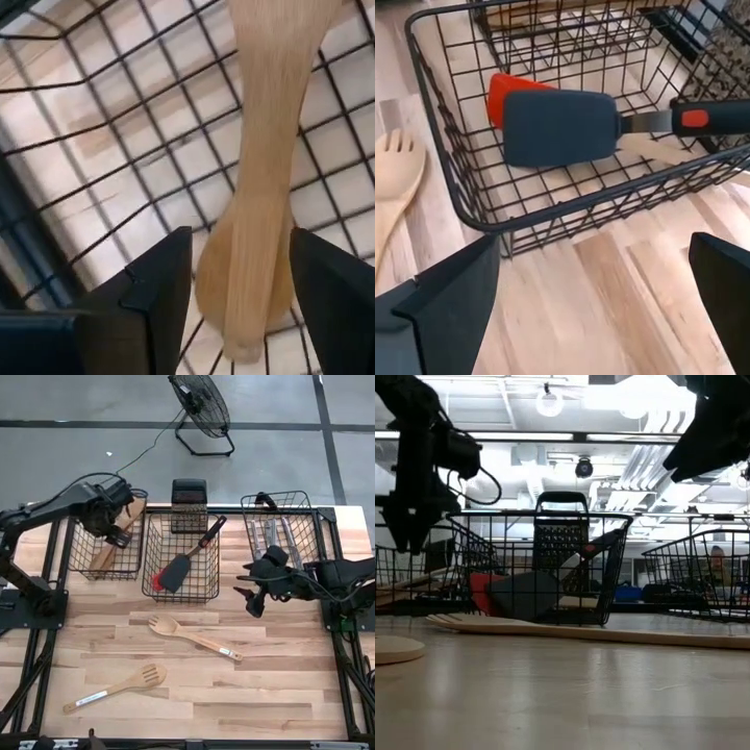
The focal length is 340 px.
Distance from the fingertips to the pale wooden utensil @ <266, 124>: 2 in.
